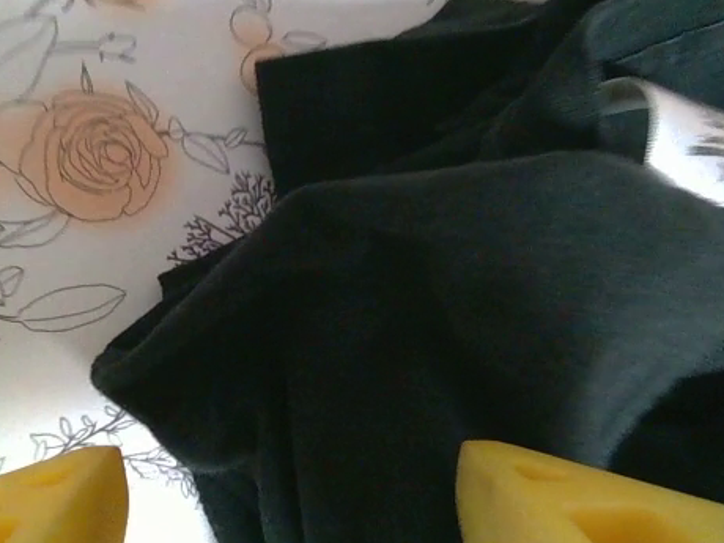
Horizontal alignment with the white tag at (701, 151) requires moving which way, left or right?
Right.
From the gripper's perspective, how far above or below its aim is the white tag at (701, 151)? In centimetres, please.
Up by 3.9cm.
